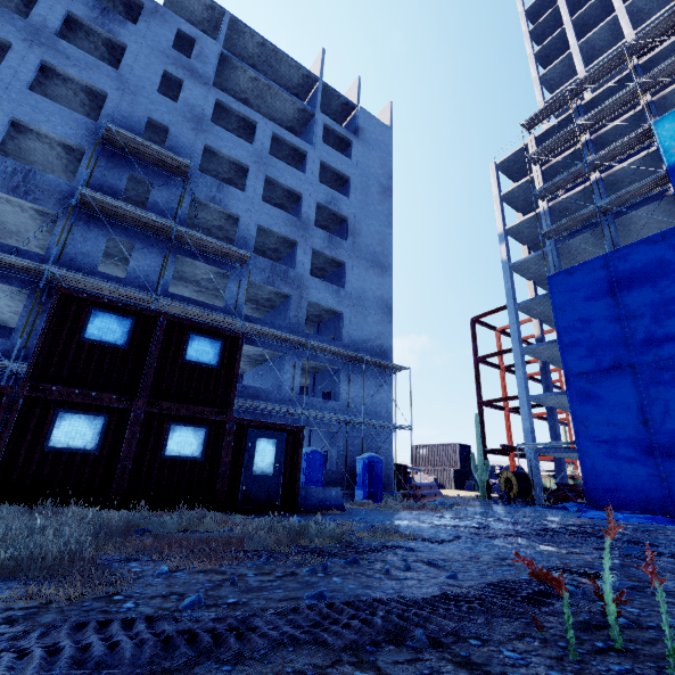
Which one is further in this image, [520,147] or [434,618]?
[520,147]

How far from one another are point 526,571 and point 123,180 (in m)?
22.5

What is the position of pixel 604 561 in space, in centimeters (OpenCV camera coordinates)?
(211, 177, 286)

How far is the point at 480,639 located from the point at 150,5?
3300cm

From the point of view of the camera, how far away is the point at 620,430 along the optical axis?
21200 millimetres

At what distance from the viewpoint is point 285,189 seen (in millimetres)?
26226

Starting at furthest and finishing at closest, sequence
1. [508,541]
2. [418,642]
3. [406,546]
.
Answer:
1. [508,541]
2. [406,546]
3. [418,642]

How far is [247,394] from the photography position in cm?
1957

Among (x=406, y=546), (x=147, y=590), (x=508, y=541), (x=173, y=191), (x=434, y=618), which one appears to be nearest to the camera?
(x=434, y=618)

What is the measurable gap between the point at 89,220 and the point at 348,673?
20784 millimetres

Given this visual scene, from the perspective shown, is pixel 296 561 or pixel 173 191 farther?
pixel 173 191

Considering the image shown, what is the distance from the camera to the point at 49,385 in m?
8.56

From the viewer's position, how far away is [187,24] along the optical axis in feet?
78.7

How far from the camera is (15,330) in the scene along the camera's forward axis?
14753 mm

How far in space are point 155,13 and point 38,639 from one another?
31.6 metres

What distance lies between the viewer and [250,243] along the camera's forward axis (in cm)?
2226

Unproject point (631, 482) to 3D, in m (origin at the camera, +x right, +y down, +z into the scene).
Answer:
(16.41, 8.07, 20.23)

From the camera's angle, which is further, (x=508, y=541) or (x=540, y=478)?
(x=540, y=478)

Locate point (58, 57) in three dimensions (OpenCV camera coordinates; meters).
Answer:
(-14.19, -14.26, 18.65)

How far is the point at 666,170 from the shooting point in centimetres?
2261

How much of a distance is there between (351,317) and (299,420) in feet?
27.0

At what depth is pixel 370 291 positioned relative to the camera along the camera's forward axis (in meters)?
27.1

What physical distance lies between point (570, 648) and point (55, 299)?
11.3 meters
